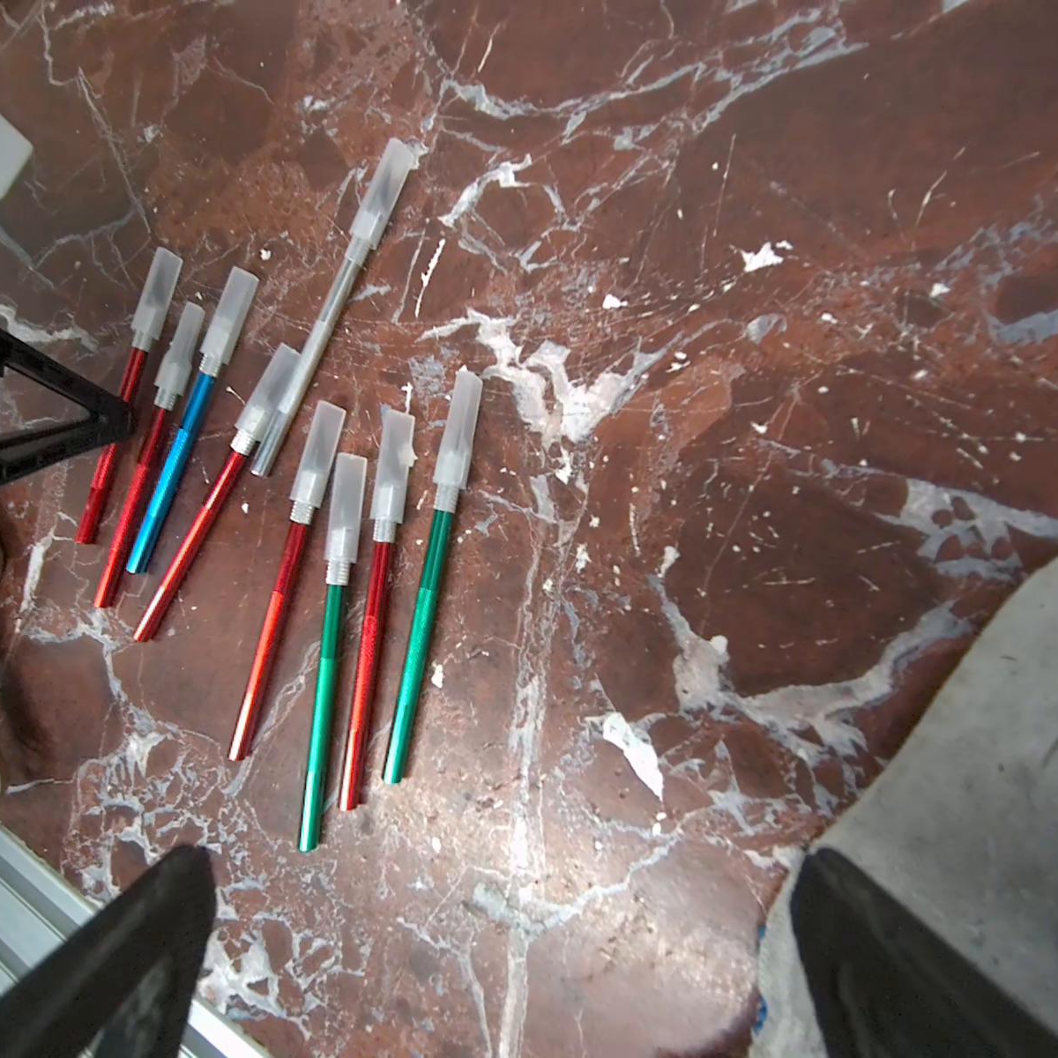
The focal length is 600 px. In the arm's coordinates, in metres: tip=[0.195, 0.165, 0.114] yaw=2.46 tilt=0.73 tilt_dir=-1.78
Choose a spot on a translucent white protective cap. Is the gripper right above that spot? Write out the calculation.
Translucent white protective cap: pixel (238, 288)
Going straight down, the gripper lands at: (625, 757)
Gap right in the image ~ -0.169 m
Gap up in the image ~ 0.183 m
Image right, in the arm's axes = (cos(yaw), sin(yaw)) = (cos(2.46), sin(2.46)) = (-0.777, 0.630)
Image up, in the arm's axes = (-sin(yaw), cos(yaw)) = (-0.630, -0.777)
Move = gap right * image right + gap up * image up = -0.169 * (-0.777, 0.630) + 0.183 * (-0.630, -0.777) = (0.016, -0.249) m
Target = tip + move = (0.195, 0.165) + (0.016, -0.249) = (0.211, -0.084) m
Length of the move = sqrt(0.016**2 + (-0.249)**2) = 0.250 m
Lined up (within 0.02 m)? 0.250 >= 0.02, so no
